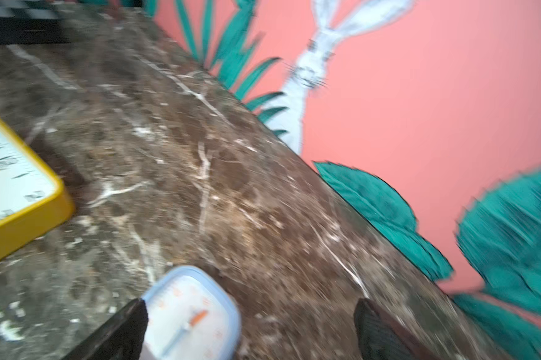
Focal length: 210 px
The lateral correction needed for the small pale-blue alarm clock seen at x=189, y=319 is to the left.
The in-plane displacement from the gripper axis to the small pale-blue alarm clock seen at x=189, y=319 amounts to 56 millimetres to the left and 95 millimetres down.
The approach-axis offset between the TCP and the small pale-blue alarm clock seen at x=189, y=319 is 57 millimetres.
